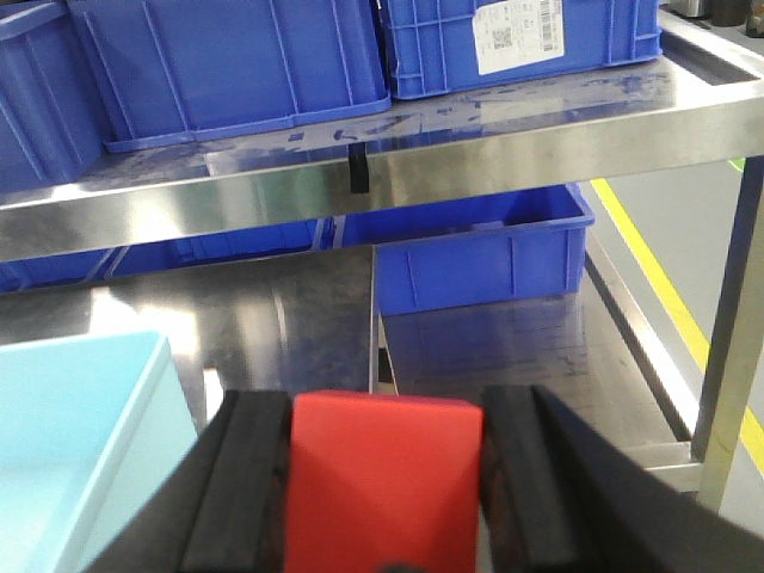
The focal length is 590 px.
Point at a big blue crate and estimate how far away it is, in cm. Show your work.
Location: (431, 42)
Opposite edges: (387, 49), (659, 49)
Apparent span = 659 - 387 = 272 px
Actual span ≈ 30.8 cm
Depth = focal length * actual span / apparent span = 590 * 30.8 / 272 = 66.8 cm
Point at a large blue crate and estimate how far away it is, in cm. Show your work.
Location: (189, 71)
Opposite edges: (96, 75), (376, 38)
Apparent span = sqrt((376 - 96)^2 + (75 - 38)^2) = 282 px
Actual span ≈ 31.8 cm
Depth = focal length * actual span / apparent span = 590 * 31.8 / 282 = 66.5 cm
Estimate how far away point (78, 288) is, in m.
0.615
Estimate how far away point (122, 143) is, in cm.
70.0
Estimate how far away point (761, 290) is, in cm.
61.1
